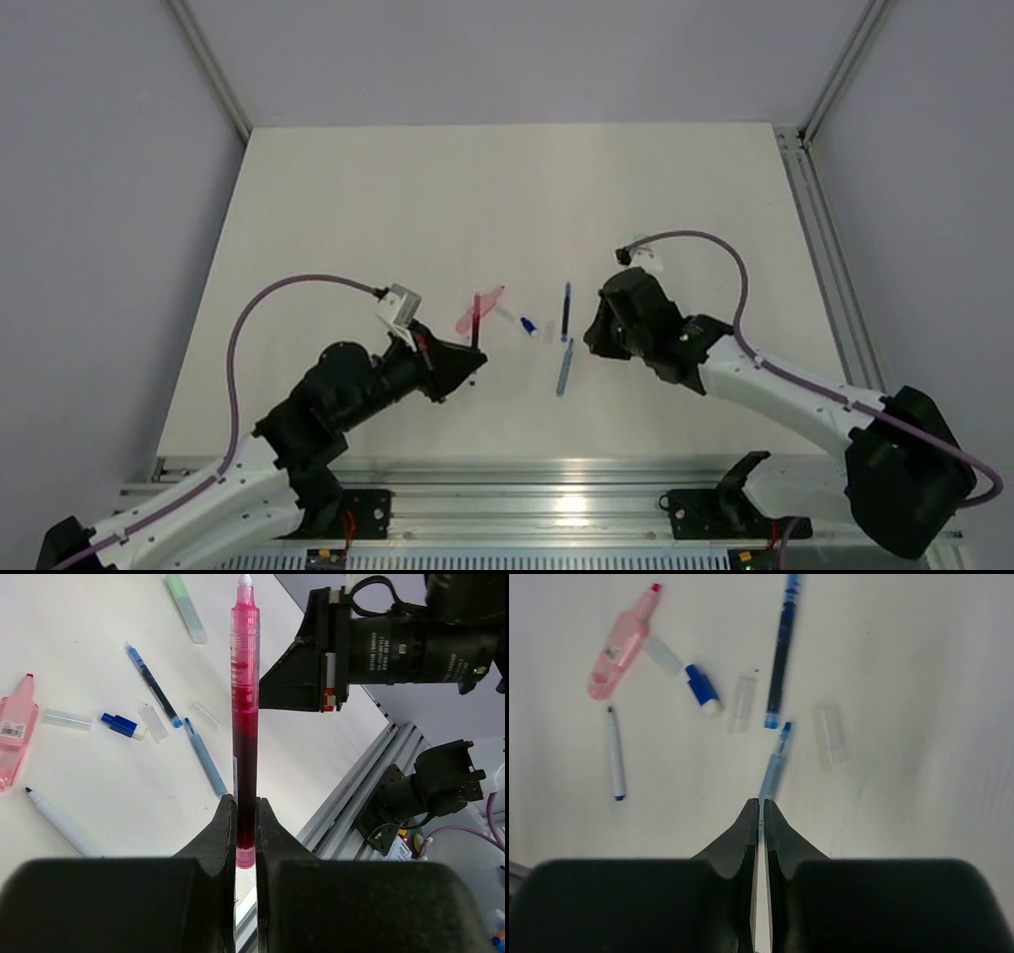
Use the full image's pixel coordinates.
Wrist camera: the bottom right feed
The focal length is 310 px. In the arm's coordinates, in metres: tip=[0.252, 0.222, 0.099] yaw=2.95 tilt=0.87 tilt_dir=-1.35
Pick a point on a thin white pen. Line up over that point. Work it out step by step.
Thin white pen: at (615, 763)
Spot straight below the gripper: (810, 783)
Gap right in the image ≈ -0.183 m
Gap up in the image ≈ 0.009 m
Image right, in the arm's axes = (cos(yaw), sin(yaw)) = (cos(2.95), sin(2.95)) = (-0.982, 0.190)
Image up, in the arm's axes = (-sin(yaw), cos(yaw)) = (-0.190, -0.982)
Move = gap right × image right + gap up × image up = -0.183 × (-0.982, 0.190) + 0.009 × (-0.190, -0.982) = (0.178, -0.044) m
Target = tip + move = (0.252, 0.222) + (0.178, -0.044) = (0.430, 0.178) m
Length of the move = √(0.178² + (-0.044)²) = 0.183 m
Lined up to begin with (within 0.02 m)? 0.183 ≥ 0.02, so no
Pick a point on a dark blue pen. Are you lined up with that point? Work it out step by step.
Dark blue pen: at (779, 661)
Spot straight below the gripper: (810, 783)
Gap right in the image ≈ -0.019 m
Gap up in the image ≈ 0.086 m
Image right, in the arm's axes = (cos(yaw), sin(yaw)) = (cos(2.95), sin(2.95)) = (-0.982, 0.190)
Image up, in the arm's axes = (-sin(yaw), cos(yaw)) = (-0.190, -0.982)
Move = gap right × image right + gap up × image up = -0.019 × (-0.982, 0.190) + 0.086 × (-0.190, -0.982) = (0.002, -0.088) m
Target = tip + move = (0.252, 0.222) + (0.002, -0.088) = (0.254, 0.134) m
Length of the move = √(0.002² + (-0.088)²) = 0.088 m
Lined up (within 0.02 m)? 0.088 ≥ 0.02, so no
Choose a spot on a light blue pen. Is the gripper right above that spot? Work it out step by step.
Light blue pen: at (774, 766)
Spot straight below the gripper: (810, 783)
Gap right in the image ≈ -0.023 m
Gap up in the image ≈ 0.013 m
Image right, in the arm's axes = (cos(yaw), sin(yaw)) = (cos(2.95), sin(2.95)) = (-0.982, 0.190)
Image up, in the arm's axes = (-sin(yaw), cos(yaw)) = (-0.190, -0.982)
Move = gap right × image right + gap up × image up = -0.023 × (-0.982, 0.190) + 0.013 × (-0.190, -0.982) = (0.020, -0.017) m
Target = tip + move = (0.252, 0.222) + (0.020, -0.017) = (0.272, 0.205) m
Length of the move = √(0.020² + (-0.017)²) = 0.026 m
Lined up (within 0.02 m)? 0.026 ≥ 0.02, so no
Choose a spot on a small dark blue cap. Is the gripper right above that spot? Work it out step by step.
Small dark blue cap: at (702, 688)
Spot straight below the gripper: (810, 783)
Gap right in the image ≈ -0.080 m
Gap up in the image ≈ 0.070 m
Image right, in the arm's axes = (cos(yaw), sin(yaw)) = (cos(2.95), sin(2.95)) = (-0.982, 0.190)
Image up, in the arm's axes = (-sin(yaw), cos(yaw)) = (-0.190, -0.982)
Move = gap right × image right + gap up × image up = -0.080 × (-0.982, 0.190) + 0.070 × (-0.190, -0.982) = (0.065, -0.084) m
Target = tip + move = (0.252, 0.222) + (0.065, -0.084) = (0.317, 0.138) m
Length of the move = √(0.065² + (-0.084)²) = 0.106 m
Lined up (within 0.02 m)? 0.106 ≥ 0.02, so no
